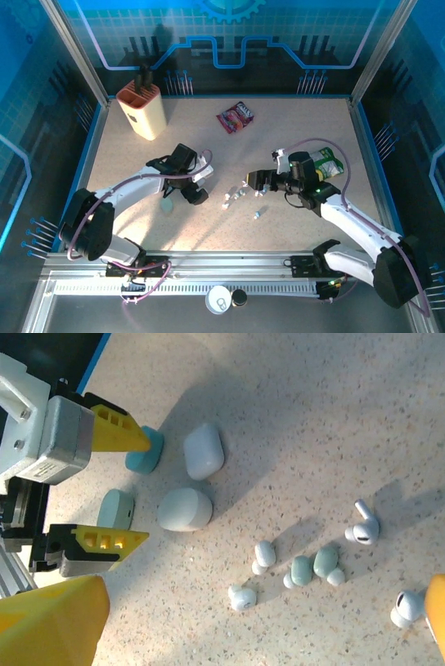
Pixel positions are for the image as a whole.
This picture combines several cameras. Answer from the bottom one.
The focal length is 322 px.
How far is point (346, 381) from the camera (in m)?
0.277
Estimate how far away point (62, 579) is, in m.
0.438
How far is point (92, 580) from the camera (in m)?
0.087
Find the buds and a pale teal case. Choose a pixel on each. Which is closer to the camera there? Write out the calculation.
Buds: at (327, 559), depth ~ 22.3 cm
Pale teal case: at (116, 510), depth ~ 37.4 cm
Compare the depths: 22.3 < 37.4
Closer to the camera: buds
